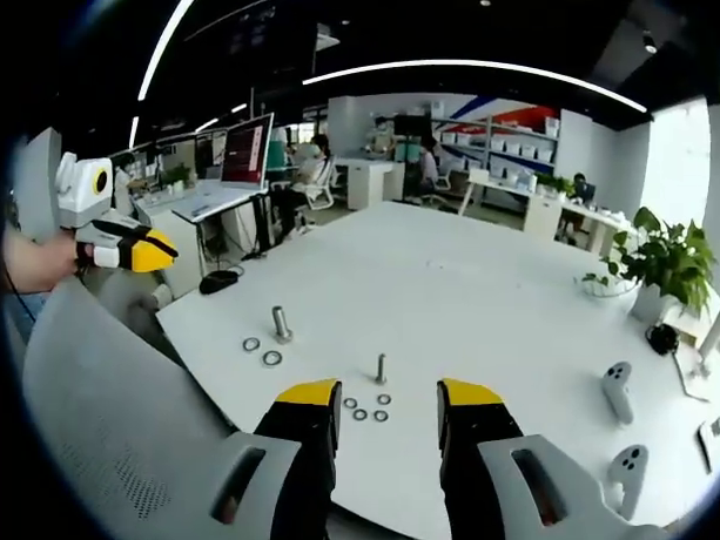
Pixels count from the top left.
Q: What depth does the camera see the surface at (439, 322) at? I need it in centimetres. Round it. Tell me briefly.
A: The distance from the camera to the surface at (439, 322) is 45 centimetres.
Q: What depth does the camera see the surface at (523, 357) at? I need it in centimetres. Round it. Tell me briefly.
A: The distance from the camera to the surface at (523, 357) is 35 centimetres.
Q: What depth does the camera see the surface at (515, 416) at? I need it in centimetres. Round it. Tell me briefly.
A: The distance from the camera to the surface at (515, 416) is 25 centimetres.
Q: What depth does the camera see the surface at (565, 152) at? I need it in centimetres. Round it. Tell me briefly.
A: The distance from the camera to the surface at (565, 152) is 336 centimetres.
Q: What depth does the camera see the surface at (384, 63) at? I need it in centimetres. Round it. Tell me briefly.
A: The distance from the camera to the surface at (384, 63) is 353 centimetres.
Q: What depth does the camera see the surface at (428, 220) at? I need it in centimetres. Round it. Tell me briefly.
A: The distance from the camera to the surface at (428, 220) is 103 centimetres.
